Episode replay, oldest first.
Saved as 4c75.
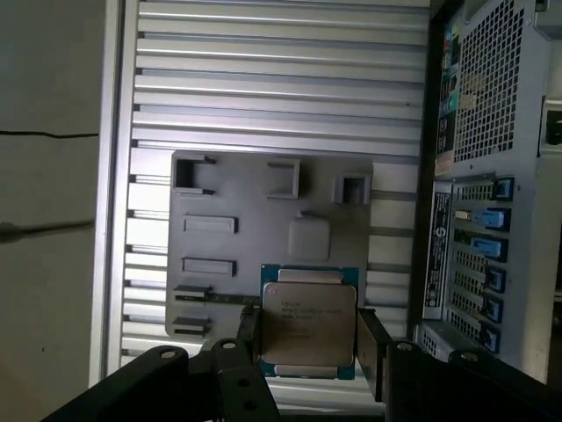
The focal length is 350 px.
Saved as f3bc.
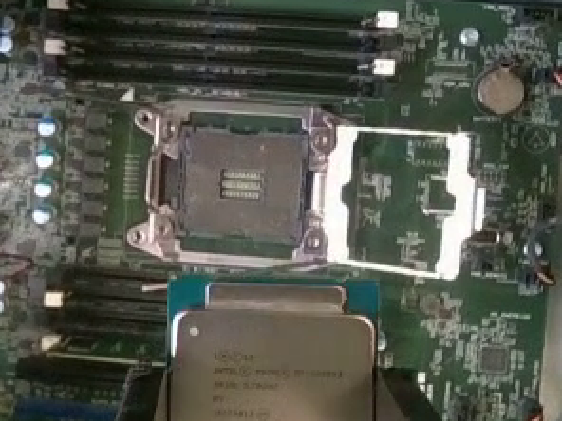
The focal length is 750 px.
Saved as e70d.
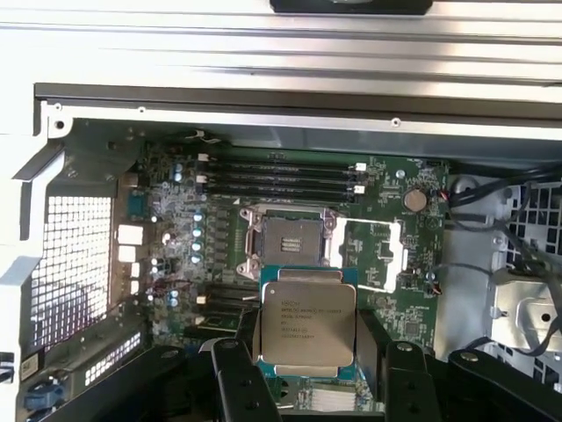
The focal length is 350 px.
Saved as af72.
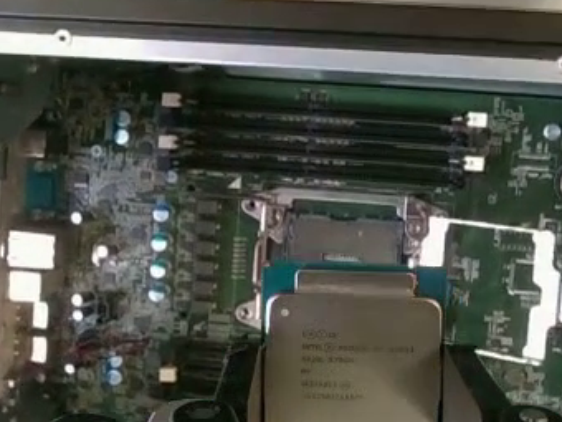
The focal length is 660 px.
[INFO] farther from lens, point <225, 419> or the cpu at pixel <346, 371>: the cpu at pixel <346, 371>
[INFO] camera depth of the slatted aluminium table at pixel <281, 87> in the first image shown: 37.6 centimetres
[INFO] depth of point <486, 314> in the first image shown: 24.1 centimetres
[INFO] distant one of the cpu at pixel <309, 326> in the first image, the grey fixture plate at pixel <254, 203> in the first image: the grey fixture plate
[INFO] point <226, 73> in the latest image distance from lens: 32.8 centimetres
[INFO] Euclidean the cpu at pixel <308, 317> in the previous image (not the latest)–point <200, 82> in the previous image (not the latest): 13.5 centimetres
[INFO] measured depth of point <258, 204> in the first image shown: 37.5 centimetres
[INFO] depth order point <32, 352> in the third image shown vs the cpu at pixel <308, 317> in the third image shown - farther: point <32, 352> in the third image shown
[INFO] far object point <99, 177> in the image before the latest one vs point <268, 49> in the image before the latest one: point <99, 177> in the image before the latest one
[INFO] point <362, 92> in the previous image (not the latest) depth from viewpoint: 18.2 centimetres
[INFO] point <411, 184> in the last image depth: 32.2 centimetres
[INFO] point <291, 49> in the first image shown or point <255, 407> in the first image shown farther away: point <291, 49> in the first image shown
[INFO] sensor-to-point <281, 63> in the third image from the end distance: 34.2 centimetres
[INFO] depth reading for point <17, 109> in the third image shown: 19.7 centimetres
